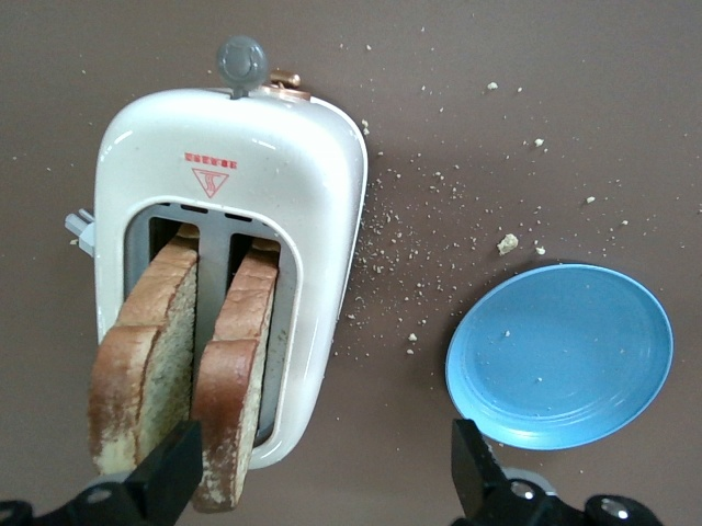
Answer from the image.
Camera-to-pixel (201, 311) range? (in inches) 9.0 inches.
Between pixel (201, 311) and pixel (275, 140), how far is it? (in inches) 4.0 inches.
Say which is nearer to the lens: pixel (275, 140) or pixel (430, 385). Pixel (275, 140).
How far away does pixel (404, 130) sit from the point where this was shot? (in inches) 13.3 inches.
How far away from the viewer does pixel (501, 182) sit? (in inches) 13.7 inches.
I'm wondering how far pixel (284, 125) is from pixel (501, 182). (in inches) 8.5 inches.
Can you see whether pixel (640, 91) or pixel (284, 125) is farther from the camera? Pixel (640, 91).
